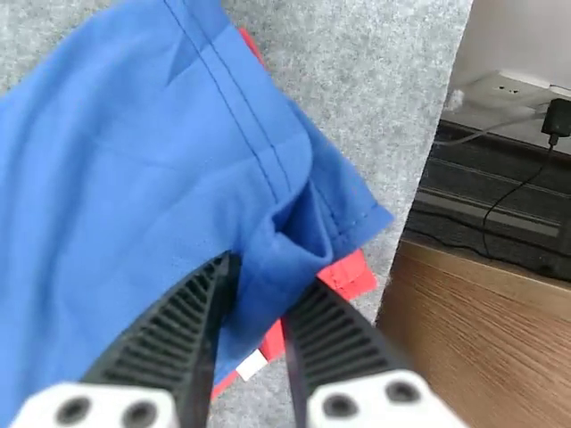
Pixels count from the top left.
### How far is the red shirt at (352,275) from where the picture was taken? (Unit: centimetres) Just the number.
20.0

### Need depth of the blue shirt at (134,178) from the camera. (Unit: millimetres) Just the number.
175

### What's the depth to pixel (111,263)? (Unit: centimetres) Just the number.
17.5

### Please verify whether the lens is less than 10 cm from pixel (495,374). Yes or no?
No.

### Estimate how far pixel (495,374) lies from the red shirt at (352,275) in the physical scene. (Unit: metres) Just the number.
0.142

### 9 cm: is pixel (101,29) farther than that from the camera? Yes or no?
Yes.

